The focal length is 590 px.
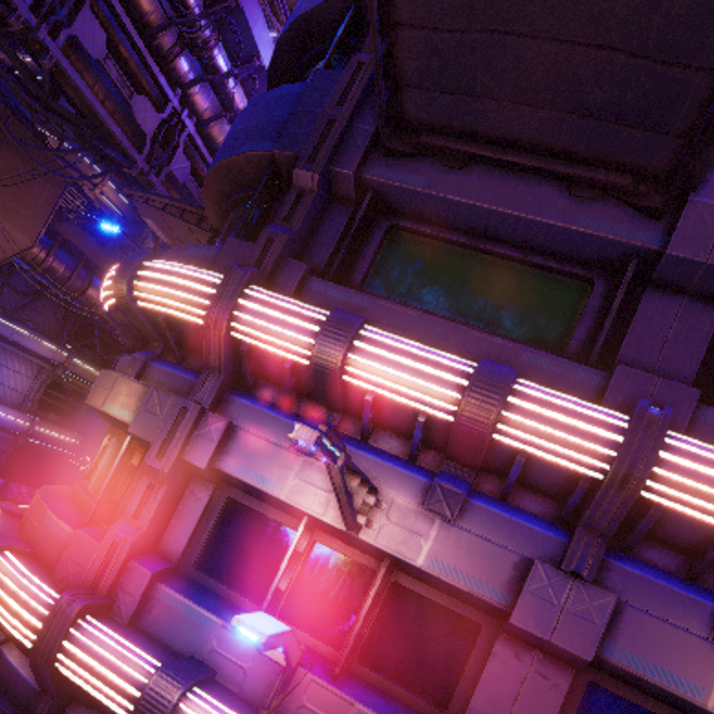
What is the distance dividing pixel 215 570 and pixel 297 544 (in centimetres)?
149

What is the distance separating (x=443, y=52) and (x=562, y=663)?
23.8 ft

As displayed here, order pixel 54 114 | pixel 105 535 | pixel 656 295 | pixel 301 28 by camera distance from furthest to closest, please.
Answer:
pixel 54 114
pixel 301 28
pixel 656 295
pixel 105 535

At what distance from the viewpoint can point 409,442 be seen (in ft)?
24.7

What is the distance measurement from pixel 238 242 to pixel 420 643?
19.7ft

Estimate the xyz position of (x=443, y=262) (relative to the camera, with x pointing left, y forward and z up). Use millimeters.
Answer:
(-1207, 8992, 1309)

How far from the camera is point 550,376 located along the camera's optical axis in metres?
7.41

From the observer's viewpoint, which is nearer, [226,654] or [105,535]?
[226,654]

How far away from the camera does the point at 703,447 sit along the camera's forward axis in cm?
610

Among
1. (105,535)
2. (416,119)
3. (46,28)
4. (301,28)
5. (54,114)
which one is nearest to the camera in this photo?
(105,535)

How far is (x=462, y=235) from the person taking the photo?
8899mm

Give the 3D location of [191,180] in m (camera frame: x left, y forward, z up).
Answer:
(5.74, 20.23, 5.89)

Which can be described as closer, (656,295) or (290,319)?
(290,319)

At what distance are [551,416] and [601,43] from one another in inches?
151

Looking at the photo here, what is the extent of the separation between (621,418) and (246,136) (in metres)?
7.24

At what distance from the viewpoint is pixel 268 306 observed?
7.45 metres

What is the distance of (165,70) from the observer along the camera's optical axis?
18.1m

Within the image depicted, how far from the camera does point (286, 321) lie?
24.0 feet

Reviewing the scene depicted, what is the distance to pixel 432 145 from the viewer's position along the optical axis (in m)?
8.60

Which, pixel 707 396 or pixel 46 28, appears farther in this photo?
pixel 46 28

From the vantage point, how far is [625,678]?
637 cm

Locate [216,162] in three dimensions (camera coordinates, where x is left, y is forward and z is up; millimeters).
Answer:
(2521, 10542, 3358)

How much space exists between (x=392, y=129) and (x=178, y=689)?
7.72 meters
